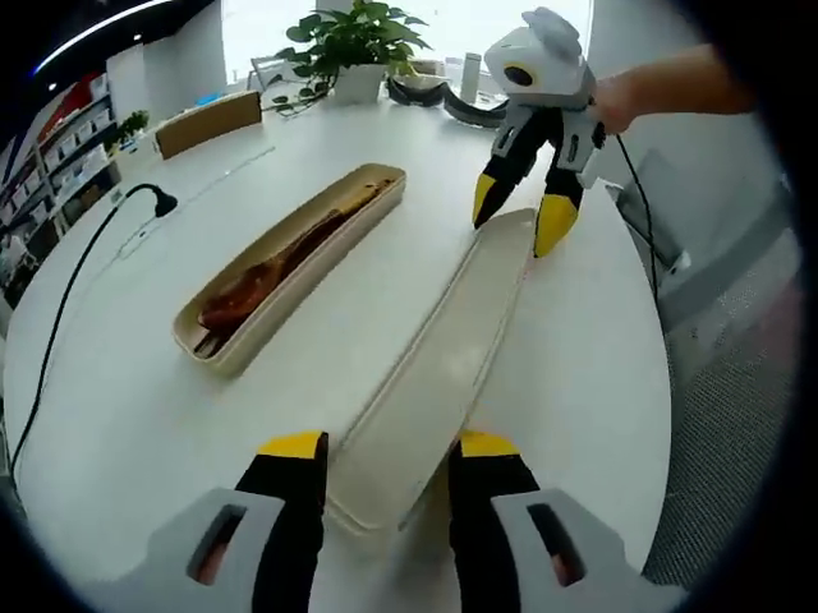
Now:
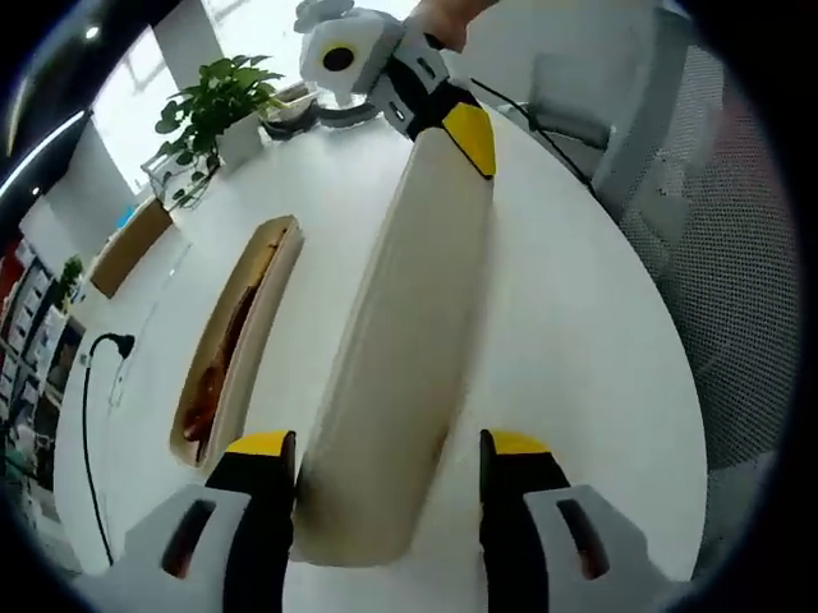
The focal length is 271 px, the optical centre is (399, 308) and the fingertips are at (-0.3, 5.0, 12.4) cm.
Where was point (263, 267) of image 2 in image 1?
[360, 202]
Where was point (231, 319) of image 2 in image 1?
[308, 231]
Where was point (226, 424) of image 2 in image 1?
[257, 327]
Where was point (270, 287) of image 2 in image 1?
[358, 225]
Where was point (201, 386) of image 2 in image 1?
[247, 276]
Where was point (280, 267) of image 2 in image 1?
[374, 212]
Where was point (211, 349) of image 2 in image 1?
[272, 247]
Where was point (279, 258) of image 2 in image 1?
[377, 203]
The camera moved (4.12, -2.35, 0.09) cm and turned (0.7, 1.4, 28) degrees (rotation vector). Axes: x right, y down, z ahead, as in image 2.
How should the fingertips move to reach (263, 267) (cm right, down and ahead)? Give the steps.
Same point in image 1: (360, 202)
Lens distortion: too large to triangulate
Estimated depth ≈ 20.9 cm
Right of the camera ≈ -11.6 cm
Down from the camera ≈ -3.5 cm
Offset = (right, down, depth) - fingertips = (-11.6, -3.5, 20.9) - (-0.3, 5.0, 12.4) = (-11.3, -8.5, 8.5) cm
Between the fingers? no
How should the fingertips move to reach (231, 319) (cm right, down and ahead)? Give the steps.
Same point in image 1: (308, 231)
Lens distortion: too large to triangulate
Estimated depth ≈ 18.0 cm
Right of the camera ≈ -12.9 cm
Down from the camera ≈ 0.8 cm
Offset = (right, down, depth) - fingertips = (-12.9, 0.8, 18.0) - (-0.3, 5.0, 12.4) = (-12.6, -4.2, 5.6) cm
Between the fingers? no
